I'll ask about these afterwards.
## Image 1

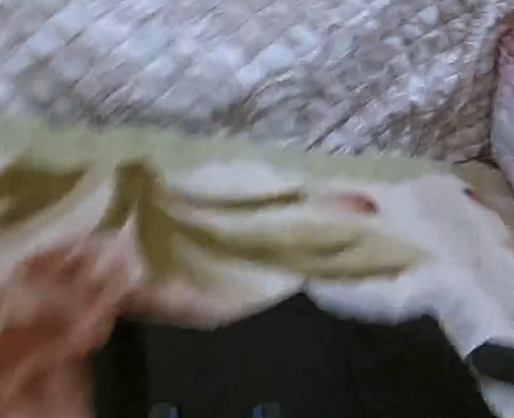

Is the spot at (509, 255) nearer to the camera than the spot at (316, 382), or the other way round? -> the spot at (316, 382)
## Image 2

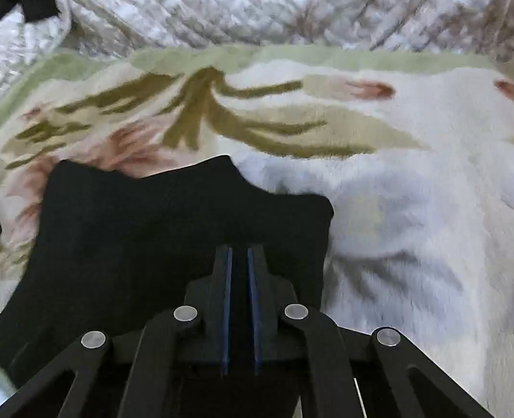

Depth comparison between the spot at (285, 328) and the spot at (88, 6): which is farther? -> the spot at (88, 6)
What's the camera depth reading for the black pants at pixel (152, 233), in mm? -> 181 mm
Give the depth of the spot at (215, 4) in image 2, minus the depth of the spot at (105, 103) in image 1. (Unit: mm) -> -79 mm
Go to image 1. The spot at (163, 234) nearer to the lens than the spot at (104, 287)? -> no
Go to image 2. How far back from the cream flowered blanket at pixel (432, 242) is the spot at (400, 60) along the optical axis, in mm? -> 131 mm
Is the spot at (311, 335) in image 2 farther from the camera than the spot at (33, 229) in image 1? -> no
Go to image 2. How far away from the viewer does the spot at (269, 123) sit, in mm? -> 266 mm
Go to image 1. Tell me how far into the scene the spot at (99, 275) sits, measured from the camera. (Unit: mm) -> 265 mm
